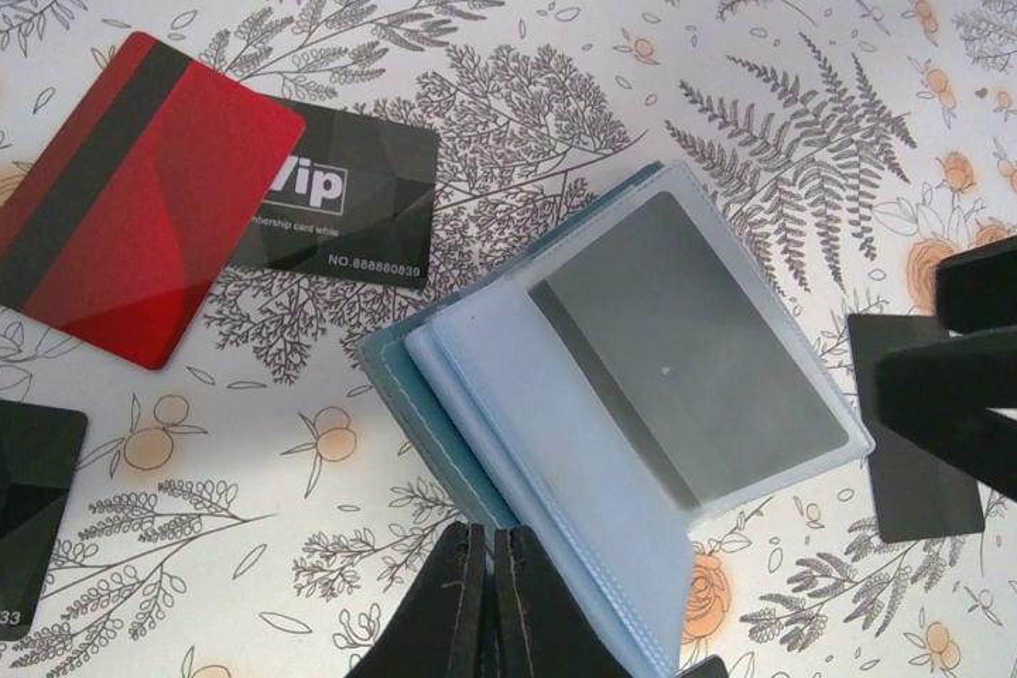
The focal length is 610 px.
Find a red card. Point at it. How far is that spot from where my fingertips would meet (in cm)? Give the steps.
Where the fingertips would meet: at (491, 558), depth: about 9.5 cm
Red card: at (100, 253), depth: about 16.1 cm
Forward = object depth - fingertip depth = 16.1 - 9.5 = 6.6 cm
Right of the fingertips: about -10.2 cm
Down from the fingertips: about -5.7 cm
Total distance = sqrt(forward^2 + right^2 + down^2) = sqrt(6.6^2 + (-10.2)^2 + (-5.7)^2) = 13.4 cm
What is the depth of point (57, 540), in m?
0.147
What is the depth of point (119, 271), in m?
0.161
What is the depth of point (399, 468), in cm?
17.4
